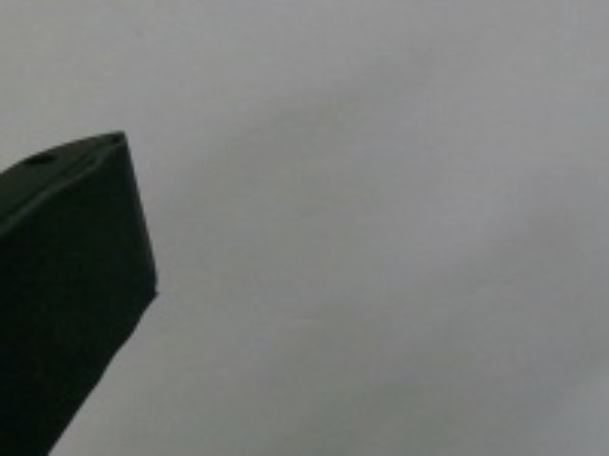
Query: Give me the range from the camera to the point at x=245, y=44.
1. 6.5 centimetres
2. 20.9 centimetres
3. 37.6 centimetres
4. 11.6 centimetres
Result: 2.
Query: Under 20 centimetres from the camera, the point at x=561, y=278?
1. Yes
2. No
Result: 1.
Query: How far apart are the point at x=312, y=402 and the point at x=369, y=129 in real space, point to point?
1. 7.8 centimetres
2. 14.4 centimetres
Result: 1.
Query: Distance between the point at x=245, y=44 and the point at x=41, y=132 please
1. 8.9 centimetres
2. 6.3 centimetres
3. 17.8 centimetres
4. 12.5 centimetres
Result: 2.
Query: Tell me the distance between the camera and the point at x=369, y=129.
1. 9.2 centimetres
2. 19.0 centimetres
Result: 2.
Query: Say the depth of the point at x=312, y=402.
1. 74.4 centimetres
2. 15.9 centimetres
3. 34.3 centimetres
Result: 2.
